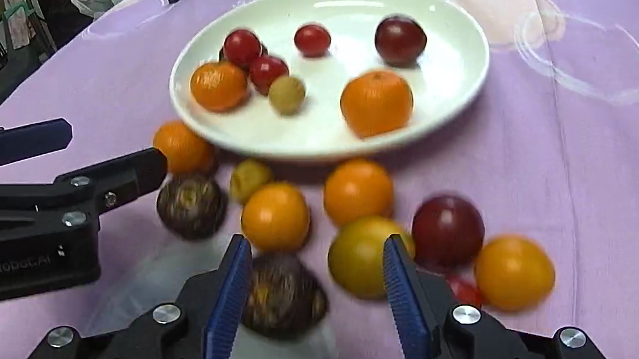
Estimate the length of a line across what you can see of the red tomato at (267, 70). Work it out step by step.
Real span: about 2.7 cm
Opposite edges: (253, 84), (279, 59)
Apparent span = sqrt((279 - 253)^2 + (84 - 59)^2) = 36 px
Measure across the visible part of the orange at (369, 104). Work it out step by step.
Real span: about 4.5 cm
Opposite edges: (342, 114), (411, 91)
Apparent span = sqrt((411 - 342)^2 + (114 - 91)^2) = 73 px
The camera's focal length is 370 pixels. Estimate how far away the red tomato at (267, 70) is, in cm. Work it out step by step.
Depth = focal length * real span / apparent span = 370 * 2.7 / 36 = 27.8 cm
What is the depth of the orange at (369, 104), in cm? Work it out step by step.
Depth = focal length * real span / apparent span = 370 * 4.5 / 73 = 22.8 cm
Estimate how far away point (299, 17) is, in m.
0.366
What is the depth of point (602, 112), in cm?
22.1
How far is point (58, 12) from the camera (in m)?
1.400
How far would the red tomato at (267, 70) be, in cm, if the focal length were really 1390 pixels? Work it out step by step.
Depth = focal length * real span / apparent span = 1390 * 2.7 / 36 = 104.3 cm
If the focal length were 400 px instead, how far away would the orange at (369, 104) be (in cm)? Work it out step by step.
Depth = focal length * real span / apparent span = 400 * 4.5 / 73 = 24.7 cm
